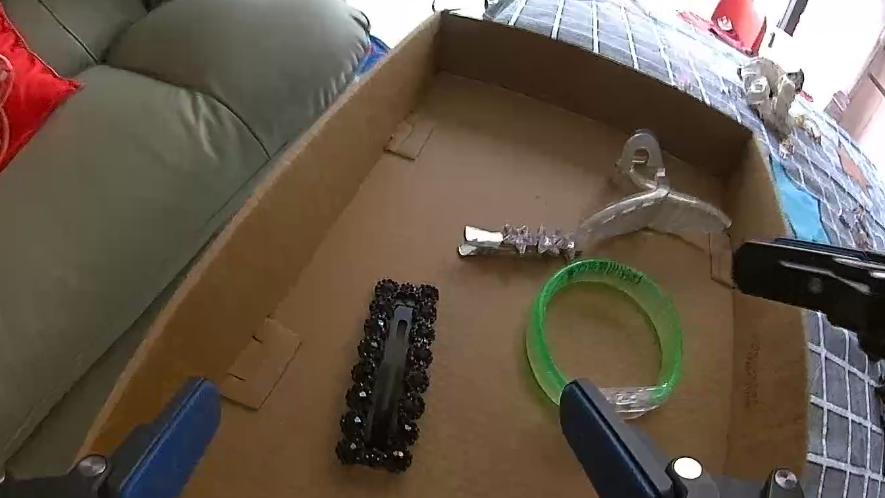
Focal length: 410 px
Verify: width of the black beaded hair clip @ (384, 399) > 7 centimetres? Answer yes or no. No.
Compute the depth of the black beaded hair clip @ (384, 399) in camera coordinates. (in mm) 146 millimetres.
